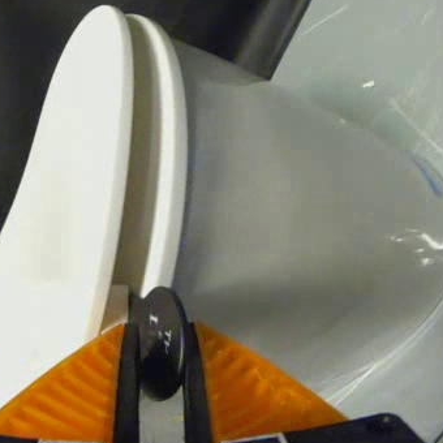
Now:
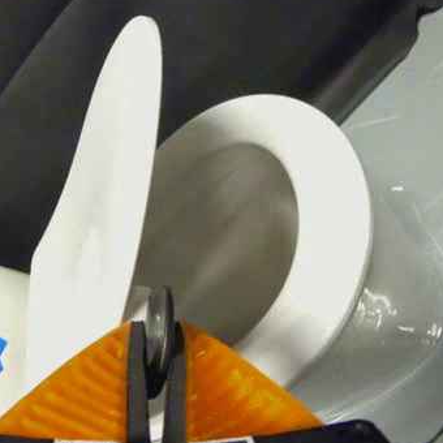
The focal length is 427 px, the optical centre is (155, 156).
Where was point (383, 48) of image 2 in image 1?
out of view
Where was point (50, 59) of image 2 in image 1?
out of view
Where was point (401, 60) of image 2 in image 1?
out of view
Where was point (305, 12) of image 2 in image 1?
out of view
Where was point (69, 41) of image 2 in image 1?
out of view
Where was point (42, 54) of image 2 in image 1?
out of view
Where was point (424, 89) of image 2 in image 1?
out of view
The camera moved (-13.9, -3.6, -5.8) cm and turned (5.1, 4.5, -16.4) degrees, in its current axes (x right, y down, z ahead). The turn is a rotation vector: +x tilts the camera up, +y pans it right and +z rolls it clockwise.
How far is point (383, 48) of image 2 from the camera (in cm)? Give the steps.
Match in image 1: out of view, so can't triangulate
Depth by eye ~ 83.0 cm
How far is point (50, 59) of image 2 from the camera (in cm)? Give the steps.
Match in image 1: out of view, so can't triangulate
Depth by eye ~ 70.0 cm
